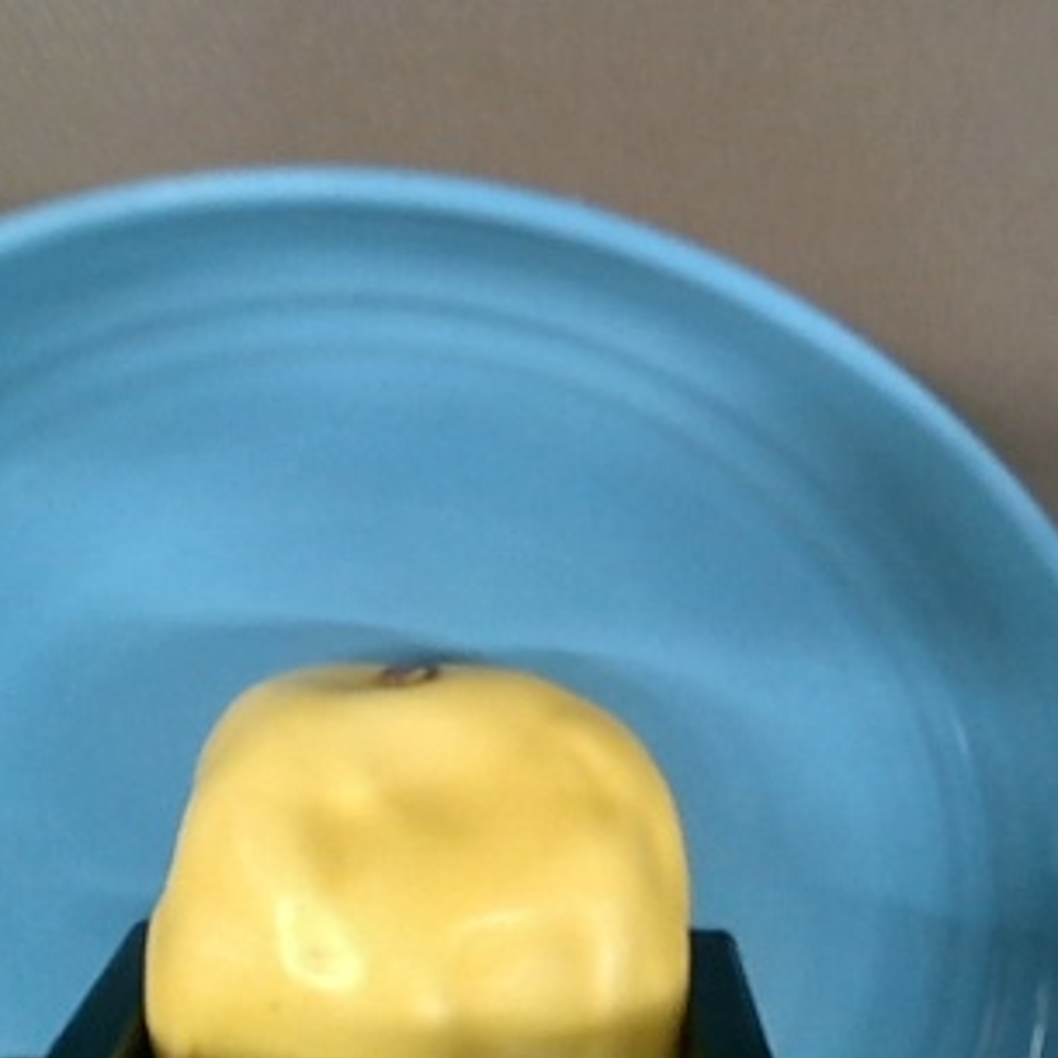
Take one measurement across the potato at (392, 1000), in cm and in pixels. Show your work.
Real span: about 5.5 cm
Edge pixels: (147, 1000), (685, 1000)
Span in the image = 685 - 147 = 538 px
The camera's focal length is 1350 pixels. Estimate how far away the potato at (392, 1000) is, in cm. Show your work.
Distance = focal length * real span / span in the image = 1350 * 5.5 / 538 = 13.8 cm
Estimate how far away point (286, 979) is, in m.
0.131
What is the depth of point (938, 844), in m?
0.171
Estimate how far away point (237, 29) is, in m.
0.153
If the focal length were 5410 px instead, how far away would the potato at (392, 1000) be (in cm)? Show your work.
Distance = focal length * real span / span in the image = 5410 * 5.5 / 538 = 55.3 cm
